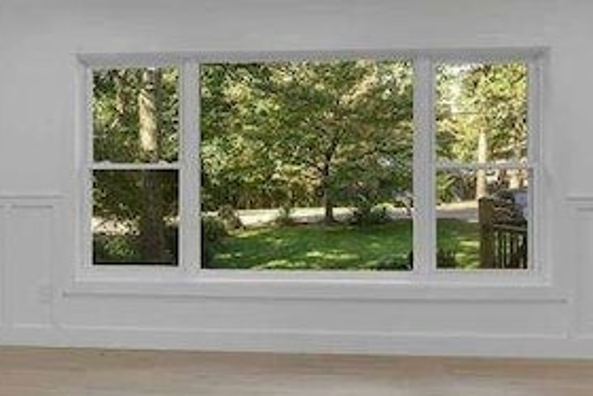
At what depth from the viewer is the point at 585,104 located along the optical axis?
4.66 m

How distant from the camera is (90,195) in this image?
15.3ft

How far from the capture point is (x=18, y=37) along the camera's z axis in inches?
175

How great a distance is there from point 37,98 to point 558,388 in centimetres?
366

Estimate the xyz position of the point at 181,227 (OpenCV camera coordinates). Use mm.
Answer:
(-824, 209, 4701)

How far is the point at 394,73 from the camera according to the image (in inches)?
188

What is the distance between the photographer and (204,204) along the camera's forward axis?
4758 mm

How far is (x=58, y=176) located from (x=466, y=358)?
9.66 feet

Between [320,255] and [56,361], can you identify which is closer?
[56,361]

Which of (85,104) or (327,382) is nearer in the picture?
(327,382)

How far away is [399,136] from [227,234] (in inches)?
53.6

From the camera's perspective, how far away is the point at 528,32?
15.2 feet

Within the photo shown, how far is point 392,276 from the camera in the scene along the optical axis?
4.79m

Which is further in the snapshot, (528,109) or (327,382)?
(528,109)

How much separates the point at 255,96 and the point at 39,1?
1606 millimetres

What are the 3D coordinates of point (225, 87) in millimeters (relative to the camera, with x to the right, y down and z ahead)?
(-514, -771, 4735)

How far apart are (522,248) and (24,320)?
3.43 meters

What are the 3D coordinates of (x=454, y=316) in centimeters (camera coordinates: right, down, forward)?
(100, 78, 462)

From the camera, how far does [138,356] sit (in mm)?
4303

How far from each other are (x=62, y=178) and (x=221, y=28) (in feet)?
4.86

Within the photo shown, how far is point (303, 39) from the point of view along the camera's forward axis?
14.9 feet
